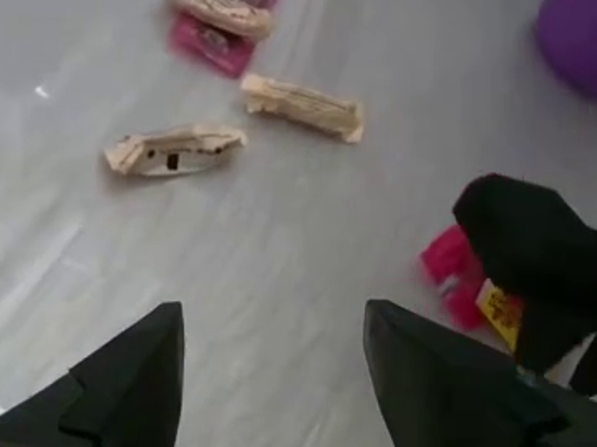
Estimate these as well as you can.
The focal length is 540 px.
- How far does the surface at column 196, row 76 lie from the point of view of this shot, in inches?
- The depth is 13.1 inches.
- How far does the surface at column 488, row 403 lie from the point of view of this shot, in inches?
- The depth is 2.7 inches.
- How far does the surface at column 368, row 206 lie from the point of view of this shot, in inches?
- The depth is 13.7 inches.
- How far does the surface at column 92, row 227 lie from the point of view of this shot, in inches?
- The depth is 10.4 inches.
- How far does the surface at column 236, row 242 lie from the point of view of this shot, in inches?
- The depth is 11.7 inches.
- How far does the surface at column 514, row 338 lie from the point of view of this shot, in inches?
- The depth is 12.8 inches.
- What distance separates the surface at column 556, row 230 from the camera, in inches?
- Roughly 9.1 inches from the viewpoint.
